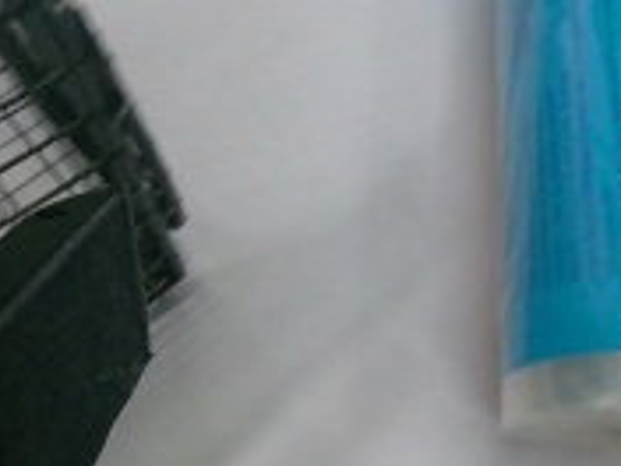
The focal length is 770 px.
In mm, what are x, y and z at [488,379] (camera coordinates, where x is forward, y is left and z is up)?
(187, -45, -36)

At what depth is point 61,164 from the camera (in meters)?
0.205

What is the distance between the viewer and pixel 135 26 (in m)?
0.224

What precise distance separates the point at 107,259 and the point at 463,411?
0.115m

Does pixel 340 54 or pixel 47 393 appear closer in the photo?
pixel 47 393

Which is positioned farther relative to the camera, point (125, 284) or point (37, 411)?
point (125, 284)

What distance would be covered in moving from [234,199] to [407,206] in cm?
4.6

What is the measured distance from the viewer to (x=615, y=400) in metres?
0.133

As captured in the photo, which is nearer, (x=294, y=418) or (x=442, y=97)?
(x=294, y=418)

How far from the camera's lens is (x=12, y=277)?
8.0cm

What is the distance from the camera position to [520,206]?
16.2cm

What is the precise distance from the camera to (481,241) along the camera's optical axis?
0.655 ft

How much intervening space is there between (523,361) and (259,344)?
0.069 metres

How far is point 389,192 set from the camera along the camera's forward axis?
0.205m

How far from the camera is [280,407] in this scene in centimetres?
18.6

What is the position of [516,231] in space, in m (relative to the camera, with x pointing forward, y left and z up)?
(0.161, -0.044, 0.000)

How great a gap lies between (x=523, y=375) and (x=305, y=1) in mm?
131

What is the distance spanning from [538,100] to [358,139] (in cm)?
5.9

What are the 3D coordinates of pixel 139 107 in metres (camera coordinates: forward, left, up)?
(0.214, 0.046, 0.034)

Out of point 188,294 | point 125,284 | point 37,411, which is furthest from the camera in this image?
point 188,294

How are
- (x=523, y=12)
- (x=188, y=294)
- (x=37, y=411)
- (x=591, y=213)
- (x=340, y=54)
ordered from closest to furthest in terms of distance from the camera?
(x=37, y=411)
(x=591, y=213)
(x=523, y=12)
(x=188, y=294)
(x=340, y=54)

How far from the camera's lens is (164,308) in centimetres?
19.5
